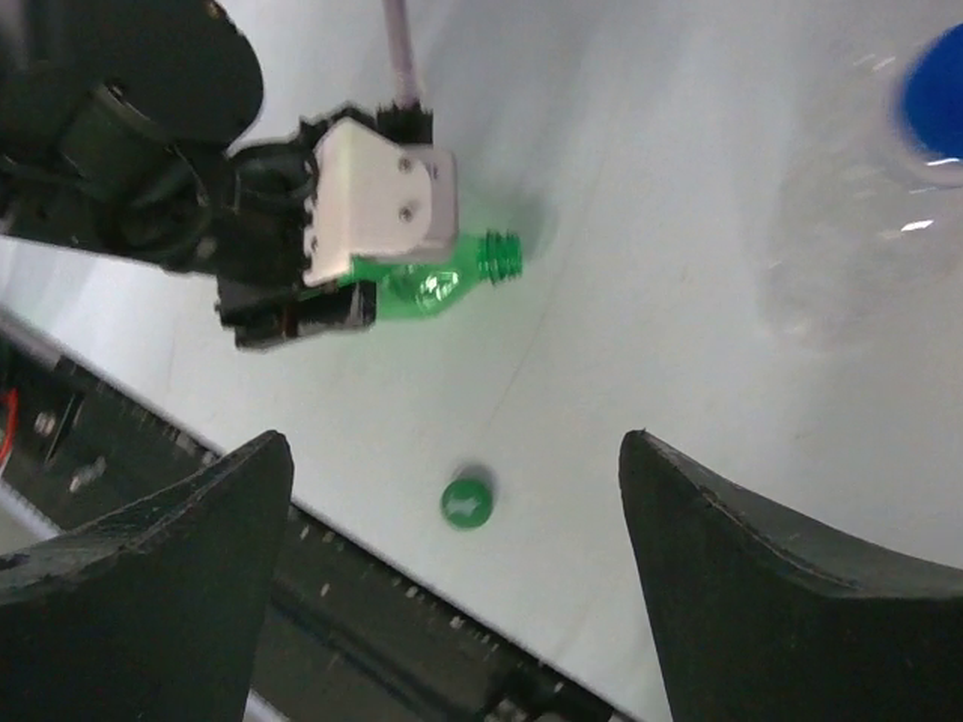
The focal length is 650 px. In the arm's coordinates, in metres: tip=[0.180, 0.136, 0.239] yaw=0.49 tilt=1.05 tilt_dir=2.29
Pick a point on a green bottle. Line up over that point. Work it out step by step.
Green bottle: pixel (422, 289)
Where the gripper would land: (611, 439)
Error right in the picture ~ -0.091 m
Error up in the picture ~ 0.084 m
Picture right, in the arm's axes = (cos(yaw), sin(yaw)) = (cos(0.49), sin(0.49)) = (0.882, 0.471)
Picture up, in the arm's axes = (-sin(yaw), cos(yaw)) = (-0.471, 0.882)
Move = error right * picture right + error up * picture up = -0.091 * (0.882, 0.471) + 0.084 * (-0.471, 0.882) = (-0.120, 0.031) m
Target = tip + move = (0.180, 0.136) + (-0.120, 0.031) = (0.060, 0.167) m
Length of the move = sqrt((-0.120)**2 + 0.031**2) = 0.124 m
Lined up before moving (within 0.02 m)? 0.124 >= 0.02, so no
